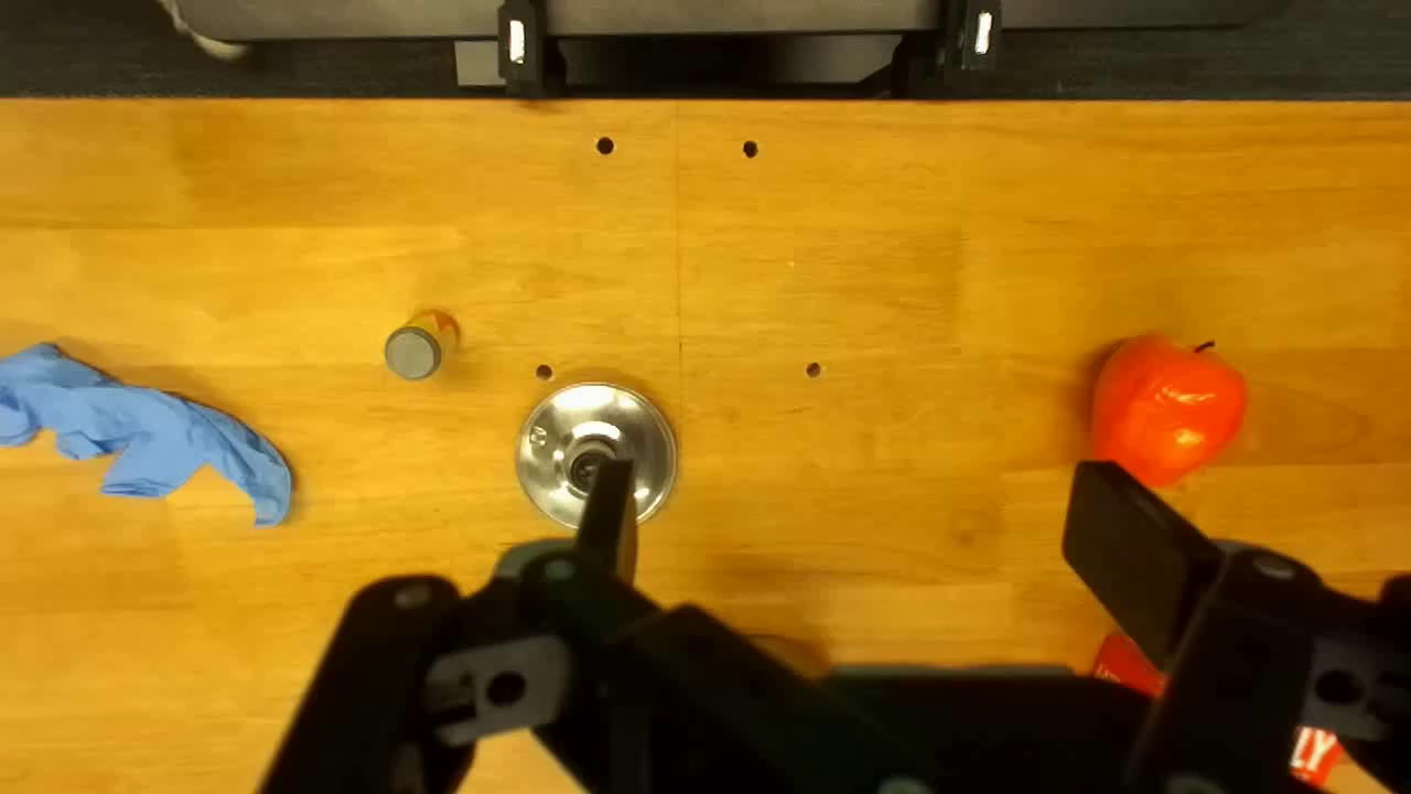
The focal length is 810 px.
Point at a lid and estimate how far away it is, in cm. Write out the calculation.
Location: (567, 426)
Edge pixels: (516, 462), (676, 445)
Span in pixels = sqrt((676 - 516)^2 + (462 - 445)^2) = 161 px
Physical span ≈ 9.5 cm
Depth = focal length * physical span / span in pixels = 810 * 9.5 / 161 = 47.8 cm
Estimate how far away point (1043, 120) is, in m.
0.451
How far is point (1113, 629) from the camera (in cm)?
53.7
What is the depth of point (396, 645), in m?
0.097
